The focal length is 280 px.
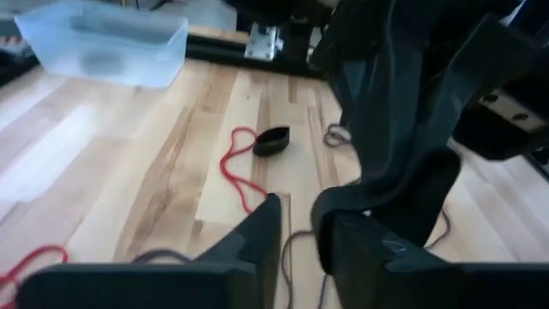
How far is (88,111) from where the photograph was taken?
0.33 meters

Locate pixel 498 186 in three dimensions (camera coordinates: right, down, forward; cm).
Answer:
(28.3, 3.8, 35.1)

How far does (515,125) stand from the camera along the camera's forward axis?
14.6cm

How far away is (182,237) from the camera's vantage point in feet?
0.75

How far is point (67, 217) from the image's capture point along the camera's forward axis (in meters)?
0.23

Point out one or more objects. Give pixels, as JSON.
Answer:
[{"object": "wide black rubber band", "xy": [390, 146]}]

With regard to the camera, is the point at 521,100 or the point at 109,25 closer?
the point at 521,100

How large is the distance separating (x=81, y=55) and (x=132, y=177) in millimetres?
214

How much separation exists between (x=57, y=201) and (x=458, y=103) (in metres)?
0.29

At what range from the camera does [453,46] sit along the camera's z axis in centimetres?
10.7

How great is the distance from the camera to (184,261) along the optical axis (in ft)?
0.70

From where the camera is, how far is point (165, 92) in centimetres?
38.9

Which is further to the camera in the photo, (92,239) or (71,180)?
(71,180)

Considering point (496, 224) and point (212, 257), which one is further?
point (496, 224)

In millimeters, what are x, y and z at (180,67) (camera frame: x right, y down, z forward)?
(-153, -143, 440)

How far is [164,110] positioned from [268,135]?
14.3 cm

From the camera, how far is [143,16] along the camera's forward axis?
1.452 feet

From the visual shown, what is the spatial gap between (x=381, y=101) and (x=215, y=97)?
33.4 centimetres
